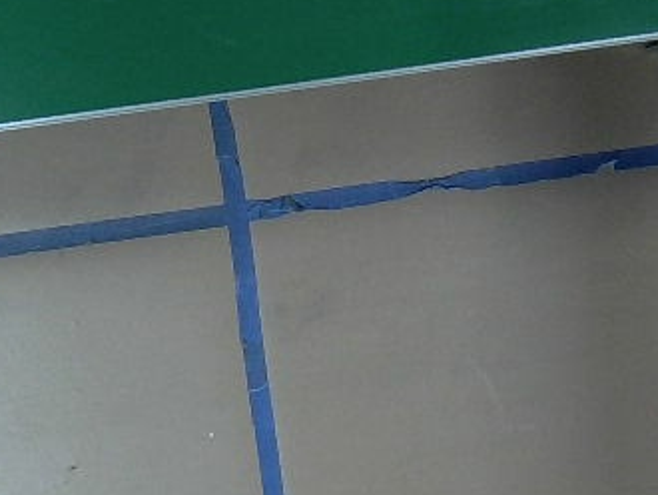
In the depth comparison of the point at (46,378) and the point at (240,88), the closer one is the point at (240,88).
